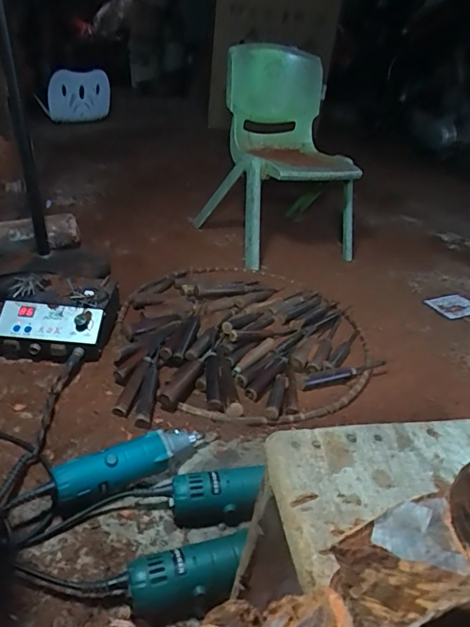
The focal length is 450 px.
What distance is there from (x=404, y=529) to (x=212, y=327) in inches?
29.66

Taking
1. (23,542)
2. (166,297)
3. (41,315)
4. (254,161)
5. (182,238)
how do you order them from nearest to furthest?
(23,542) < (41,315) < (166,297) < (254,161) < (182,238)

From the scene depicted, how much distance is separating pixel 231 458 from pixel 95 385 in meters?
0.260

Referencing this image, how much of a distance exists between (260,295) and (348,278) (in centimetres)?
43.8

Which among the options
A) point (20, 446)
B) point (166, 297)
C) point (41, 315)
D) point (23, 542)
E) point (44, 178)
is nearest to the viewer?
point (23, 542)

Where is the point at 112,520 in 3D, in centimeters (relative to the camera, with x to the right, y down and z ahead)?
(-15.4, 25.9, 56.8)

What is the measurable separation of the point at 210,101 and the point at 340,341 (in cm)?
220.4

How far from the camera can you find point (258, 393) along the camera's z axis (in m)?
0.784

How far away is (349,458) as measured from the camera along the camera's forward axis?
30.5 cm

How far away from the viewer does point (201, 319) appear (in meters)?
0.923

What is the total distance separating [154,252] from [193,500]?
0.797 m

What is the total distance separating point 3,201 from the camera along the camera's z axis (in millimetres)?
1348

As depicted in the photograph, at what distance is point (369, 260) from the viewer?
1384 mm

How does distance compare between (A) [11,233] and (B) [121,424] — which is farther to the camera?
(A) [11,233]

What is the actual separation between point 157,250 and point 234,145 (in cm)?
35.3

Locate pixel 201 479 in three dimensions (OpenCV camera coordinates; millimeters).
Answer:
(-43, 210, 573)

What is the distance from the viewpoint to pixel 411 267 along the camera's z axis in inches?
52.00

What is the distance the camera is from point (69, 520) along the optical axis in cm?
56.1

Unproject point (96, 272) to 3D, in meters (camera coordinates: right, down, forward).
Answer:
(-0.309, -0.092, 1.007)

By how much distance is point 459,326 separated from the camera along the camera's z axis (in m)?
1.059

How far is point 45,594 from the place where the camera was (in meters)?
0.485

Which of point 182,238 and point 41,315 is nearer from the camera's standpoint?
point 41,315

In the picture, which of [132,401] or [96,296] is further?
[96,296]
